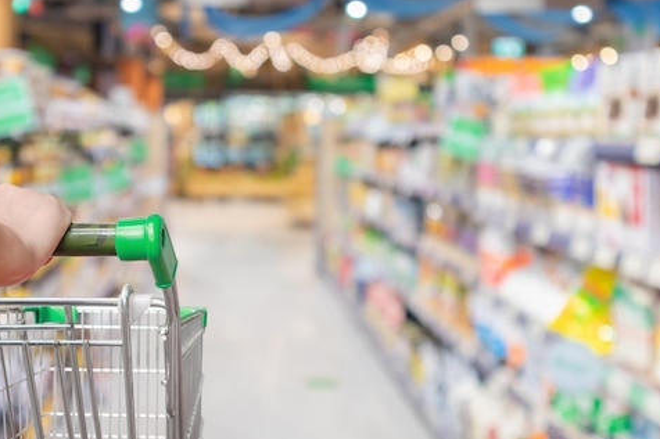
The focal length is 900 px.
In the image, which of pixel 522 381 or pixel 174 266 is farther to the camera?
pixel 522 381

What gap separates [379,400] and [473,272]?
145 centimetres

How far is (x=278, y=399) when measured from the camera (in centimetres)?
551

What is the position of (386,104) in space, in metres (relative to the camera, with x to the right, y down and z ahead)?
(0.47, -0.97, 7.63)

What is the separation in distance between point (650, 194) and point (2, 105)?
3.07 m

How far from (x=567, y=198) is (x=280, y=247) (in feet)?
33.7

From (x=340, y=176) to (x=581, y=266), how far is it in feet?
22.8

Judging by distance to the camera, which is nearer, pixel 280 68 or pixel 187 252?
pixel 187 252

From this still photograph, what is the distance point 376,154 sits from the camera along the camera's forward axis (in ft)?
25.7

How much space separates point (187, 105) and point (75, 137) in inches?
666

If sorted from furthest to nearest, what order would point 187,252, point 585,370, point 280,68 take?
point 280,68, point 187,252, point 585,370

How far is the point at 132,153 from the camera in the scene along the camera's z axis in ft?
34.3

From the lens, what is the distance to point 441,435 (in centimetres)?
461

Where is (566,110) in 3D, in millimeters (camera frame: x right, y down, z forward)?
(912, -423, 3512)

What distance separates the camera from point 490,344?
13.5ft

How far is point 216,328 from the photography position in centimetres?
745

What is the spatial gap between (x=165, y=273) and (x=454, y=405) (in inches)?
142

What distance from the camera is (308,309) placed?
28.0 feet

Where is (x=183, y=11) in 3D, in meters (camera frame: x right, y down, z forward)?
(-2.13, -3.03, 13.08)

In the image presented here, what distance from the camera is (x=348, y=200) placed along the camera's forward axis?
983 cm

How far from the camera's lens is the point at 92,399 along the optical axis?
1110 mm

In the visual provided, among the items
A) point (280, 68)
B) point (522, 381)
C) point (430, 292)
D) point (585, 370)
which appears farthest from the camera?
point (280, 68)

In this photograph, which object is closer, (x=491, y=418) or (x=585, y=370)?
(x=585, y=370)
